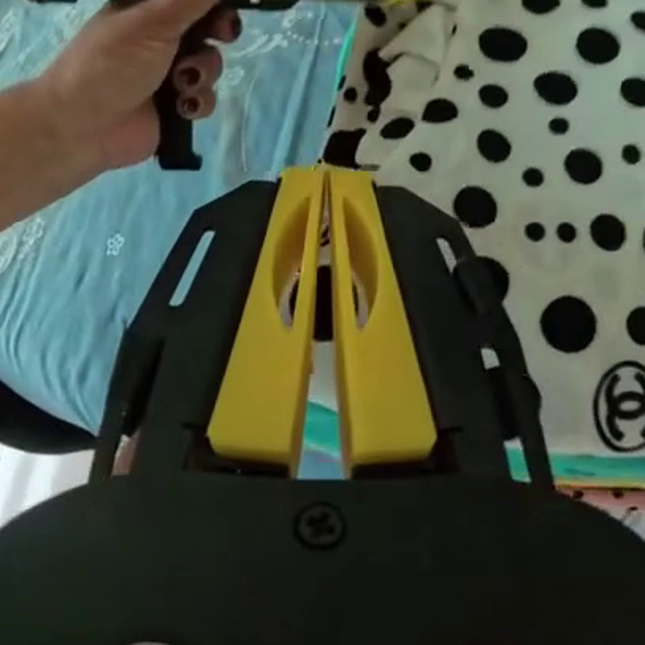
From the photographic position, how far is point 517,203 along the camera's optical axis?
23.2cm

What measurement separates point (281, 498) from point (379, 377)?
0.027 m

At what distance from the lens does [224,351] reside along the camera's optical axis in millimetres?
77

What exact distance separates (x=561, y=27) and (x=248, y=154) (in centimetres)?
35.0

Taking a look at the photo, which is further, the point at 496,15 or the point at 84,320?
the point at 84,320

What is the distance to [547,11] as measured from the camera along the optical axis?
23.8 cm

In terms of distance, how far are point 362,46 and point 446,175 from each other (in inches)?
5.03

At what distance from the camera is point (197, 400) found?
2.79 inches

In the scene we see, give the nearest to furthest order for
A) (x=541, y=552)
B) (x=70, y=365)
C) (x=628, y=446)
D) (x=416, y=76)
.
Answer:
(x=541, y=552) → (x=628, y=446) → (x=416, y=76) → (x=70, y=365)

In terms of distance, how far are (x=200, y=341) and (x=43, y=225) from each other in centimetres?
60.1

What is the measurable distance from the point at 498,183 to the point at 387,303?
7.63 inches

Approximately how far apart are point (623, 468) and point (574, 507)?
229 millimetres

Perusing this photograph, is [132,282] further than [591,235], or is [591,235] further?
[132,282]

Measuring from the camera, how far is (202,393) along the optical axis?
0.072m

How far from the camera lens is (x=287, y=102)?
0.474 metres

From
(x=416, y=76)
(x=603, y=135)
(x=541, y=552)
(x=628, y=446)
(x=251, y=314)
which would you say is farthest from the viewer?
(x=416, y=76)

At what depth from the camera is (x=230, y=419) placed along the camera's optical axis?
0.230 ft

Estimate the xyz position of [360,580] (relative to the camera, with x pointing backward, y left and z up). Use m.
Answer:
(-0.051, -0.004, -0.031)

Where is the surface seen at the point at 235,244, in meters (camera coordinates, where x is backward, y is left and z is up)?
(-0.091, 0.018, 0.016)

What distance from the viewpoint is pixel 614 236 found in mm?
212

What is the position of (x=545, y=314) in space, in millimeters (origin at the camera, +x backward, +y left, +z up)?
(-215, -114, -1)

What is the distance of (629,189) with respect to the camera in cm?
21.3

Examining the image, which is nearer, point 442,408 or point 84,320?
point 442,408
